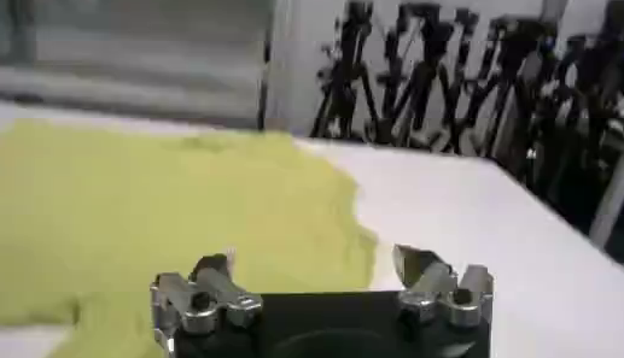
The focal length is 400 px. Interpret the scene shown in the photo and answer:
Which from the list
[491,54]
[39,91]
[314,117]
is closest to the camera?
[39,91]

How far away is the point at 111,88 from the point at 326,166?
33.65 inches

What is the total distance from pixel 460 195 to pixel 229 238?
1.152 ft

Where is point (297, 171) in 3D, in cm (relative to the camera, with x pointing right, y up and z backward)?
(-2.1, 1.1, -58.4)

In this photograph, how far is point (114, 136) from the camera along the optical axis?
2.045ft

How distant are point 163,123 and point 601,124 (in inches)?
49.20

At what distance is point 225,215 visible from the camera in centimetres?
44.2

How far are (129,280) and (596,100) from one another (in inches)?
56.42

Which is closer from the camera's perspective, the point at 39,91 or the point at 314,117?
the point at 39,91

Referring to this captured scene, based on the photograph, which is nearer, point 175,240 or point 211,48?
point 175,240

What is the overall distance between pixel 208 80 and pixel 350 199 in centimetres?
102.8

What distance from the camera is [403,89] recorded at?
4.320ft

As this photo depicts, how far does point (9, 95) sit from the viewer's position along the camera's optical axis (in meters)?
1.36

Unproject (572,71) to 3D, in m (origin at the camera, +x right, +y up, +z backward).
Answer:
(0.937, 0.386, -1.426)

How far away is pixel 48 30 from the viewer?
1.42 m

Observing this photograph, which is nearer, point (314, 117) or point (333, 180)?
point (333, 180)

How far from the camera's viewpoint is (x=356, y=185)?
22.48 inches

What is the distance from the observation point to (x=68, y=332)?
0.873ft

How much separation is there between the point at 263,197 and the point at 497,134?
1135 mm

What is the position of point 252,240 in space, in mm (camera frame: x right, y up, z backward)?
(-60, -62, -402)

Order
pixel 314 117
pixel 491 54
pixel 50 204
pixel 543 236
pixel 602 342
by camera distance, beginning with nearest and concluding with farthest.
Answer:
pixel 602 342, pixel 50 204, pixel 543 236, pixel 491 54, pixel 314 117

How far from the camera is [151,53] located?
4.758 ft

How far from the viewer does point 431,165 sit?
2.265ft
